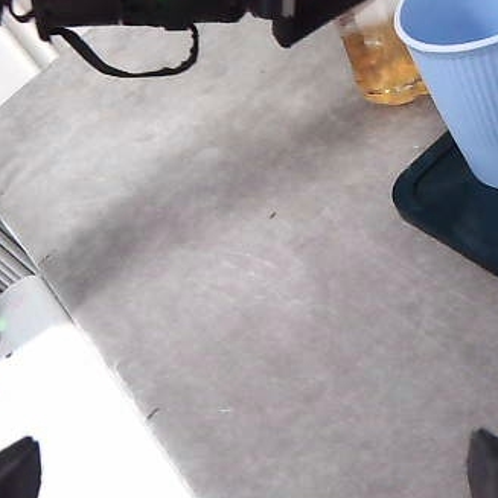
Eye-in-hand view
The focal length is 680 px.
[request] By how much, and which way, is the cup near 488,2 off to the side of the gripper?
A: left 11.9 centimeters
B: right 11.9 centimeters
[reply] B
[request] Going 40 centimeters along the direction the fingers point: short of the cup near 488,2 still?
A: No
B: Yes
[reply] A
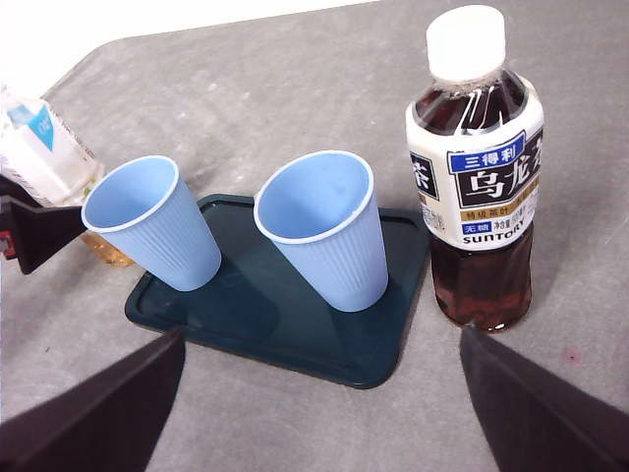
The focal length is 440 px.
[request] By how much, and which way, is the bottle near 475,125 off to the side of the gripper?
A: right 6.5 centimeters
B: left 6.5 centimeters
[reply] A
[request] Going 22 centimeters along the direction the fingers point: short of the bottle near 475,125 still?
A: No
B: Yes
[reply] A
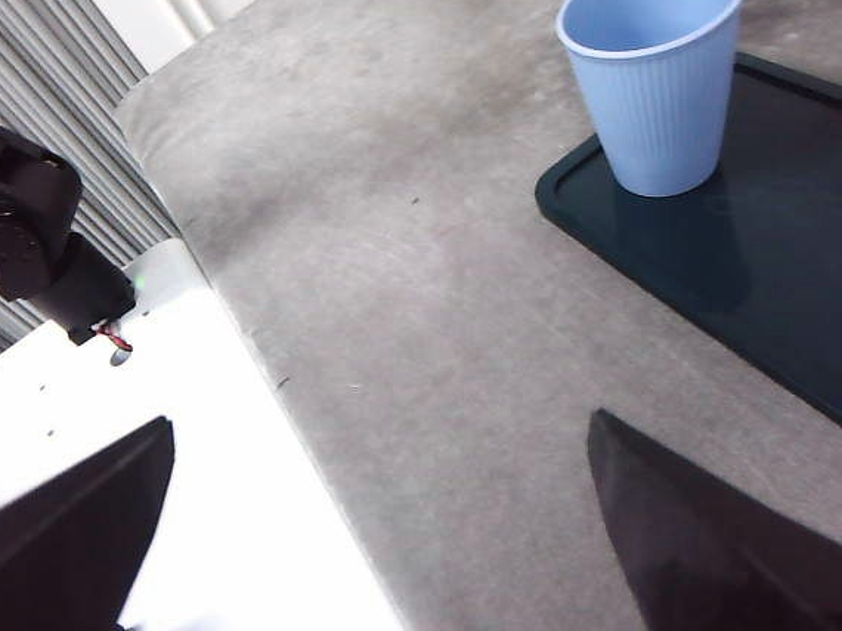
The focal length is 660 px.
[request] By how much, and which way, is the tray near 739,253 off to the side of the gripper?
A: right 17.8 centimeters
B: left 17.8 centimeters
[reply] A
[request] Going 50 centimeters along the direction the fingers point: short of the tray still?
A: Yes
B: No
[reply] B
